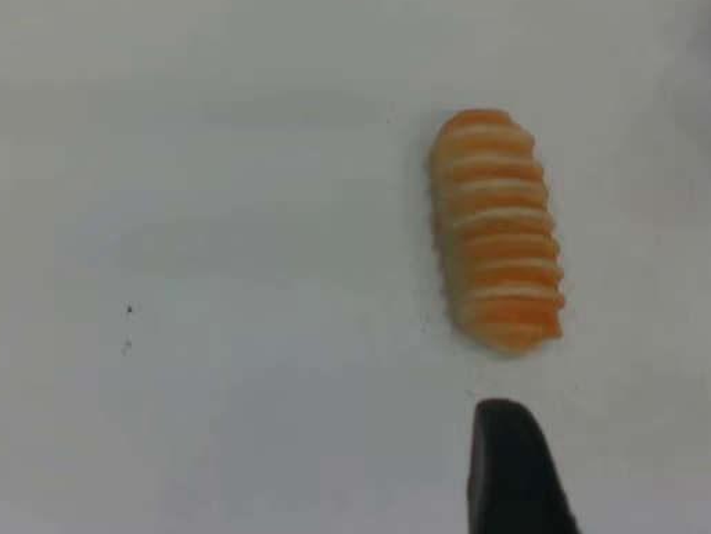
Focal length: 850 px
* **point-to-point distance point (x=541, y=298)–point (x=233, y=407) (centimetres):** 17.5
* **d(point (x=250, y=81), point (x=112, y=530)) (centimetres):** 28.1
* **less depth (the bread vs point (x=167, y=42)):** bread
